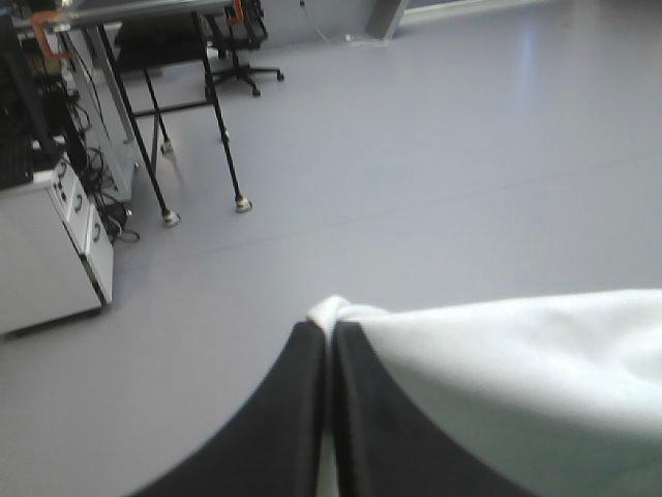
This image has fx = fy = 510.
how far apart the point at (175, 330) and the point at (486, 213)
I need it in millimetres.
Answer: 1362 mm.
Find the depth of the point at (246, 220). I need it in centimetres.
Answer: 241.2 cm.
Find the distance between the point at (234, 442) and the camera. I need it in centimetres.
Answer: 7.1 cm.
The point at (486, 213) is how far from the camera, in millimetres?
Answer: 2226 mm.
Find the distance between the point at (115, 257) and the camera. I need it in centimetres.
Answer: 227.1 cm.
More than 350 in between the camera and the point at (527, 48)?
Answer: Nope.
